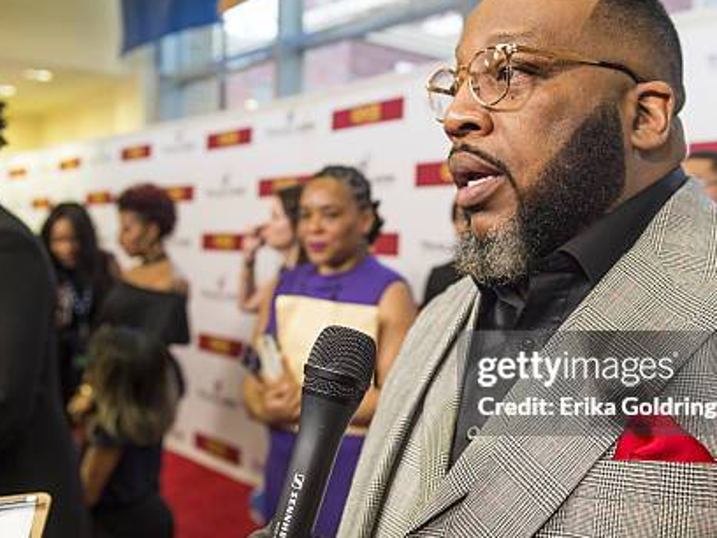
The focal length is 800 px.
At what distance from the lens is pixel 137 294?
11.2 feet

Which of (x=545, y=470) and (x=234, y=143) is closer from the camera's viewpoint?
(x=545, y=470)

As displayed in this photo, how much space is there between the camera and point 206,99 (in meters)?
6.42

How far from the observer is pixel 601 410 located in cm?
83

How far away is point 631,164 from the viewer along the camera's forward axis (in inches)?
39.4

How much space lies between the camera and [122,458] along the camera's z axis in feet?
7.22

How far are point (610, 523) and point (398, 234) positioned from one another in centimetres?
266

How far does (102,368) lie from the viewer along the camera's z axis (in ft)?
7.32

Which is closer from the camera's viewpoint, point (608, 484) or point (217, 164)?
point (608, 484)

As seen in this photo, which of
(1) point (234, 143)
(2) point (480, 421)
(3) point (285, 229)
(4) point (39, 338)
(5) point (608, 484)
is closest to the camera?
(5) point (608, 484)

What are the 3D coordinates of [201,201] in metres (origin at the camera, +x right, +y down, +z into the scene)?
(-0.97, -0.42, 4.89)

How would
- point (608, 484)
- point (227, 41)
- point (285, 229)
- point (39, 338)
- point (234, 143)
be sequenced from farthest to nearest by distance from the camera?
point (227, 41) > point (234, 143) > point (285, 229) > point (39, 338) > point (608, 484)

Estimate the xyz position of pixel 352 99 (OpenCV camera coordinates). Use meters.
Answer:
(-0.03, -0.78, 3.68)

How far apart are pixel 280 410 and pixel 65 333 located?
5.13 ft

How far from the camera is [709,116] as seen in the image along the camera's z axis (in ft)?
7.78

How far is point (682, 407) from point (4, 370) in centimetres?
137

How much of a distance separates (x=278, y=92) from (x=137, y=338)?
3.35 m

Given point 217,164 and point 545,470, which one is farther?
point 217,164

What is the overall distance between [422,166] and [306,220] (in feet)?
3.12

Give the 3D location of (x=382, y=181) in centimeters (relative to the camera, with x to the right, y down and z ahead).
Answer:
(10, -38, 346)

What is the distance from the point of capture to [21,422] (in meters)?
1.72

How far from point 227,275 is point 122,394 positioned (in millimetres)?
2553

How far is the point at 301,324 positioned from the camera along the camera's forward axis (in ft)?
7.69
